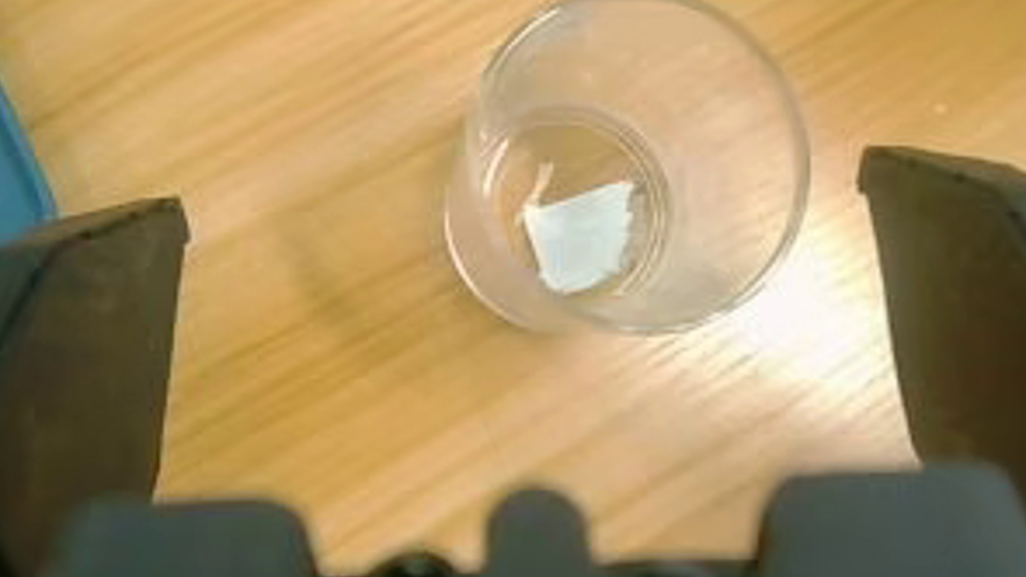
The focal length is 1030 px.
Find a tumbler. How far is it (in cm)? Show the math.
Pixel: (627, 161)
Endpoints: (458, 153), (813, 166)
Apparent size = sqrt((813 - 458)**2 + (166 - 153)**2) = 355 px
Actual size ~ 10.1 cm
Depth = focal length * actual size / apparent size = 1030 * 10.1 / 355 = 29.3 cm
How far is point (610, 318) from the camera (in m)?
0.285
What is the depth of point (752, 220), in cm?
29.6
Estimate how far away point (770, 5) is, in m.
0.304
